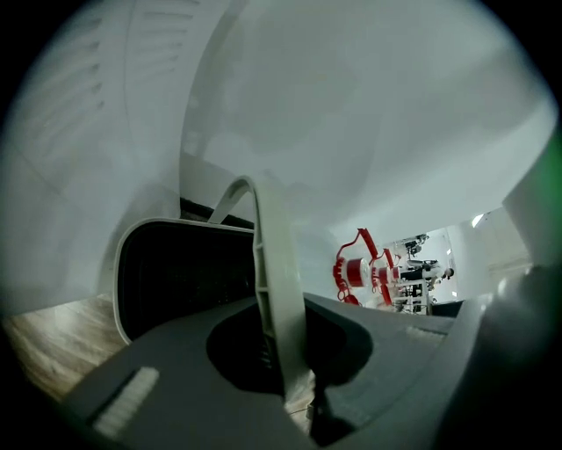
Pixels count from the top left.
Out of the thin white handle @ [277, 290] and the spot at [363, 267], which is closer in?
the thin white handle @ [277, 290]
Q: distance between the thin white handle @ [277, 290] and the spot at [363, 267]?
about 220 mm
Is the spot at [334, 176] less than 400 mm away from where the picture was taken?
yes
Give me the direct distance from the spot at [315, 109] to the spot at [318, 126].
about 29 mm
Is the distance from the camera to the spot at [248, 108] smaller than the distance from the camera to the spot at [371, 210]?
yes
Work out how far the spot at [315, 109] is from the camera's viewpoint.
about 159 mm
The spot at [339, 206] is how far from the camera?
about 388 mm
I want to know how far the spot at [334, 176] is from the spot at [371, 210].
about 210 mm
